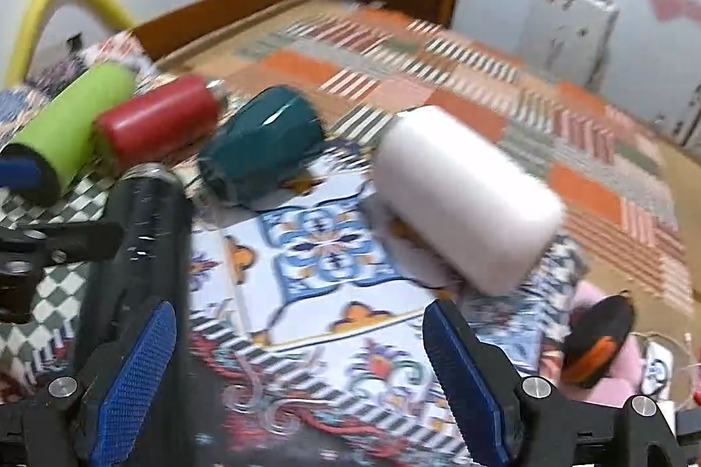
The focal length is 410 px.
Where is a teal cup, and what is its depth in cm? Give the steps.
Position in the image: (266, 143)
Opposite edges: (210, 189), (311, 105)
Apparent size = √((311 − 210)² + (189 − 105)²) = 131 px
Actual size ≈ 9.8 cm
Distance from the camera = focal length × actual size / apparent size = 410 × 9.8 / 131 = 30.7 cm
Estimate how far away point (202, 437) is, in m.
0.182
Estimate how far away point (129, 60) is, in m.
0.734
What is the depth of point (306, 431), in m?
0.192
